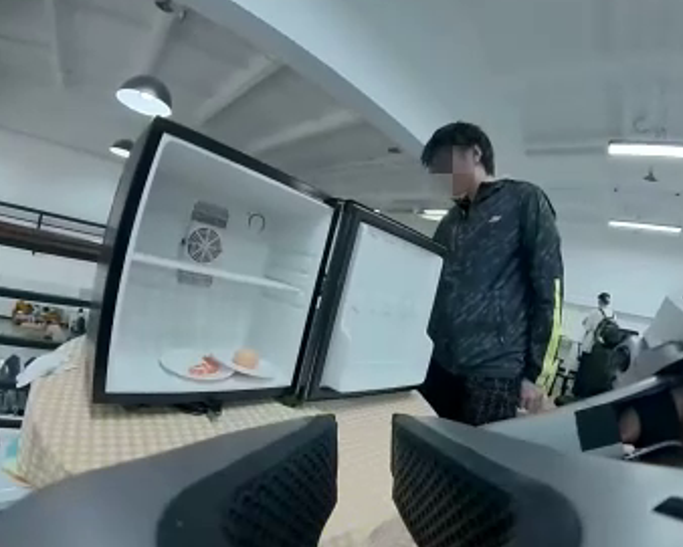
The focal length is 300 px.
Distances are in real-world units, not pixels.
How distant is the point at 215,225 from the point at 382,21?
1.972 metres

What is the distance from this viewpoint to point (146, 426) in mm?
447

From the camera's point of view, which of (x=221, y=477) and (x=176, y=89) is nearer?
(x=221, y=477)

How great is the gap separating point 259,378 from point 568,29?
3.377 meters

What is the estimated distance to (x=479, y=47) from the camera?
235.8cm

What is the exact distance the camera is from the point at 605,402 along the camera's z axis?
0.346 feet

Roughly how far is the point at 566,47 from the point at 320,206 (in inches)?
123.92

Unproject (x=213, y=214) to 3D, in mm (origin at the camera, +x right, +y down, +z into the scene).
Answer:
(-305, -138, 690)

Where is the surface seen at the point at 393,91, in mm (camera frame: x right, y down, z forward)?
(336, -1223, 1837)

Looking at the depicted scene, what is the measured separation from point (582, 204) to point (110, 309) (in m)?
6.356

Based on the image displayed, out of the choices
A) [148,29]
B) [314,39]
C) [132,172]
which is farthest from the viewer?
[148,29]

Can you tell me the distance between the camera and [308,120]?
4.043 metres

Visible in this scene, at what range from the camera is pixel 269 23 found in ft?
3.966

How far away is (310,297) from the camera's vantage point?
0.669 metres

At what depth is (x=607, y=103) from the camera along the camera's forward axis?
7.834ft

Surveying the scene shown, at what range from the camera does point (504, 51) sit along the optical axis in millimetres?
2292

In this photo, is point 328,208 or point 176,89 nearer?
point 328,208

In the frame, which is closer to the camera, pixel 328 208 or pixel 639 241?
pixel 328 208

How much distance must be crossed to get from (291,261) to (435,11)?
270.8cm

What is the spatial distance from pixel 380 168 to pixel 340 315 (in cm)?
433.1

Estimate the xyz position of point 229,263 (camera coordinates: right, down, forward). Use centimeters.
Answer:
(-27.8, -2.4, 73.5)

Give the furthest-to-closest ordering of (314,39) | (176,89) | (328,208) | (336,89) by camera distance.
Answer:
(176,89)
(336,89)
(314,39)
(328,208)

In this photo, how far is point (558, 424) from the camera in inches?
4.50
